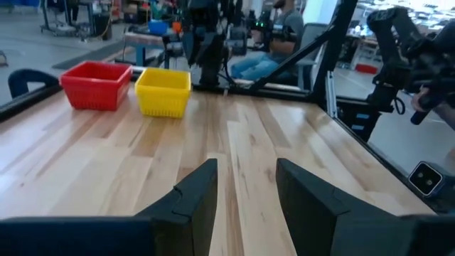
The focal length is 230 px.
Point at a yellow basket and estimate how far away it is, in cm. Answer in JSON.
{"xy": [155, 92], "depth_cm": 48.3}
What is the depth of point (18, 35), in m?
4.084
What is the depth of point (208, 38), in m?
0.533
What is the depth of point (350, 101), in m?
0.807
